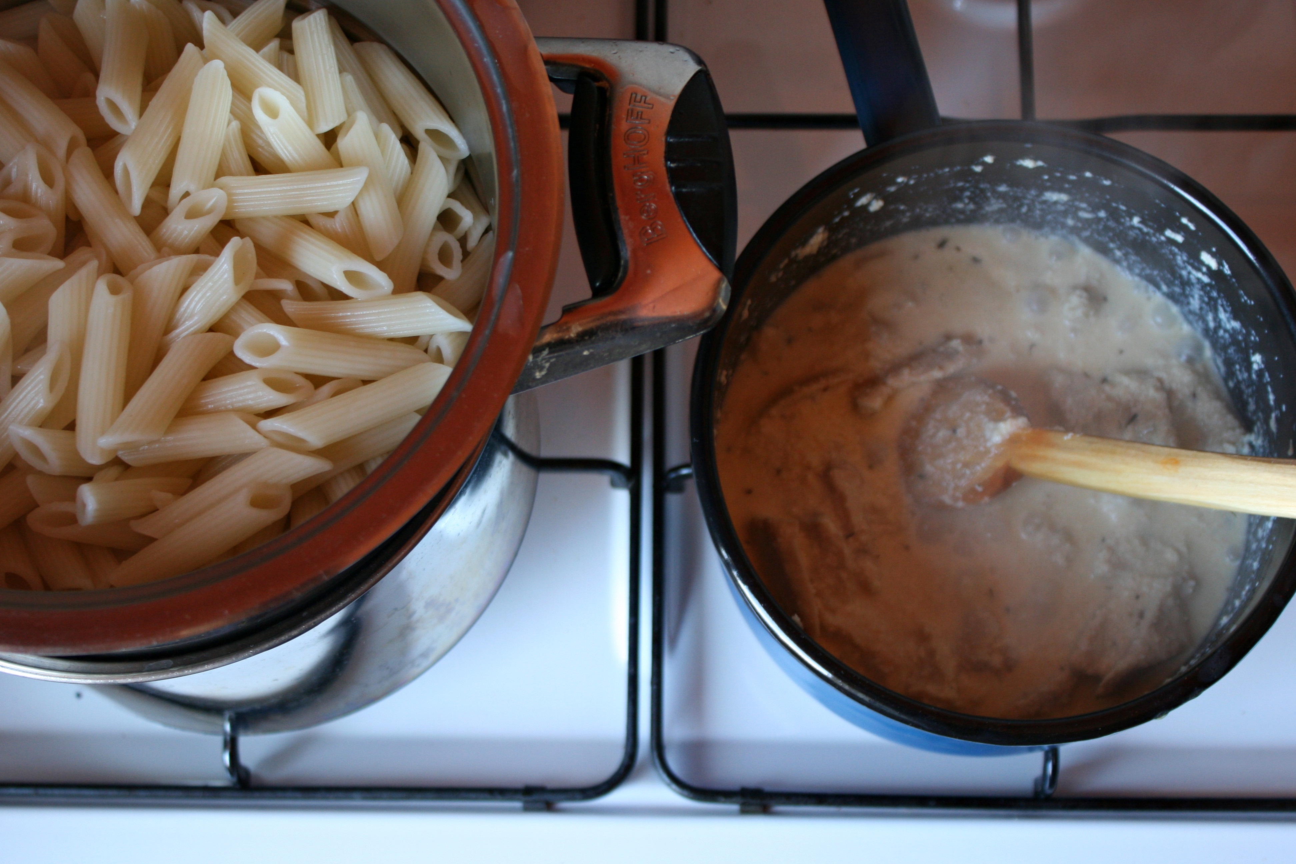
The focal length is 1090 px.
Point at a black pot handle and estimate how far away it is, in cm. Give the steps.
Pixel: (640, 202)
Opposite edges: (633, 355), (648, 44)
Span in the image = sqrt((648 - 633)**2 + (355 - 44)**2) = 311 px
Real span ~ 7.6 cm
Distance from the camera = focal length * real span / span in the image = 1090 * 7.6 / 311 = 26.6 cm
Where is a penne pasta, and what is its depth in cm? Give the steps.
Pixel: (230, 486)
Opposite edges: (134, 527), (325, 460)
Span in the image = sqrt((325 - 134)**2 + (527 - 460)**2) = 202 px
Real span ~ 5.0 cm
Distance from the camera = focal length * real span / span in the image = 1090 * 5.0 / 202 = 27.0 cm
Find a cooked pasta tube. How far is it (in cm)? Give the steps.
Pixel: (324, 352)
Opposite edges: (235, 343), (425, 362)
Span in the image = sqrt((425 - 235)**2 + (362 - 343)**2) = 191 px
Real span ~ 5.0 cm
Distance from the camera = focal length * real span / span in the image = 1090 * 5.0 / 191 = 28.5 cm
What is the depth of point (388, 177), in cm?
30.1
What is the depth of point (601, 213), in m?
0.267
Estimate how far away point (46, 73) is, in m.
0.307
